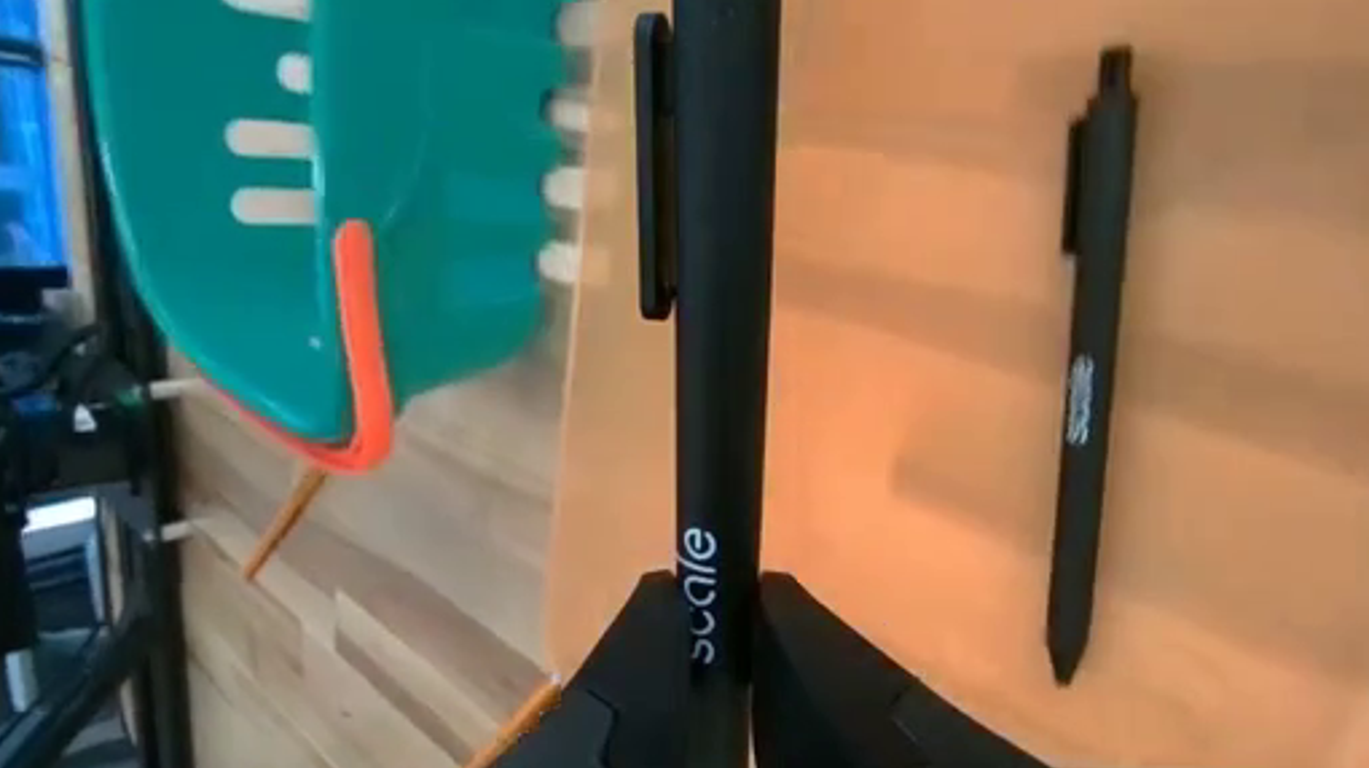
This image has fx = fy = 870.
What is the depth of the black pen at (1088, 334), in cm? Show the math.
True size ≈ 14.9 cm
Opposite edges: (1064, 683), (1108, 48)
Size in the image = sqrt((1108 - 1064)^2 + (683 - 48)^2) = 637 px
Depth = focal length * true size / size in the image = 870 * 14.9 / 637 = 20.4 cm
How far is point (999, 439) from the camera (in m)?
0.221
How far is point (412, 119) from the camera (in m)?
0.230
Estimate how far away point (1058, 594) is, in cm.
21.3
